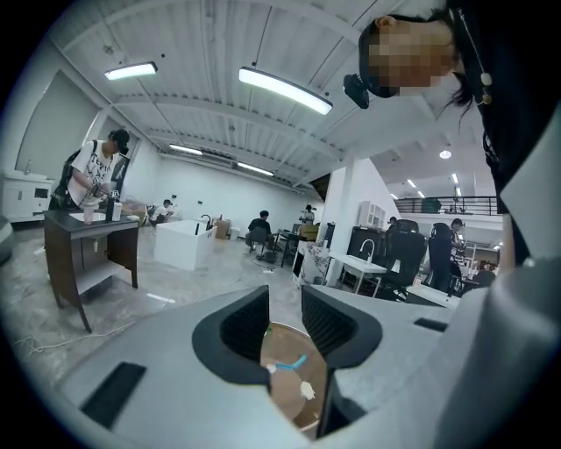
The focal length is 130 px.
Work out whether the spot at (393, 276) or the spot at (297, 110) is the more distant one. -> The spot at (297, 110) is deeper.
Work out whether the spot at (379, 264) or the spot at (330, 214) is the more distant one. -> The spot at (330, 214) is deeper.
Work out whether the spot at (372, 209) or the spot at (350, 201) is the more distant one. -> The spot at (372, 209) is deeper.
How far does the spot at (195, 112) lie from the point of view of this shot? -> The camera is 1.92 m from the spot at (195, 112).
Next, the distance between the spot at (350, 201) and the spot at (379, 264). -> ~1.11 m
